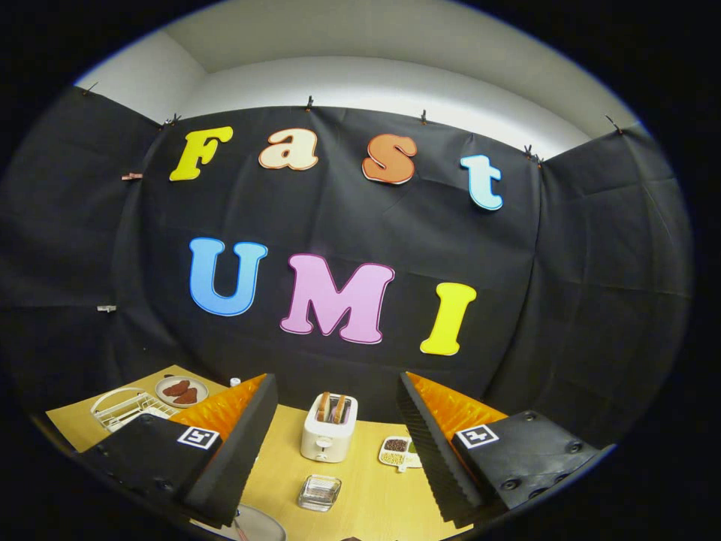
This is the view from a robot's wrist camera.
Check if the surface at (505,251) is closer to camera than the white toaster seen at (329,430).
No.
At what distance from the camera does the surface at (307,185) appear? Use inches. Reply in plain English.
Maybe 32.8 inches.
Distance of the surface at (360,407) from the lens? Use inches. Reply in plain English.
Roughly 31.1 inches from the viewpoint.
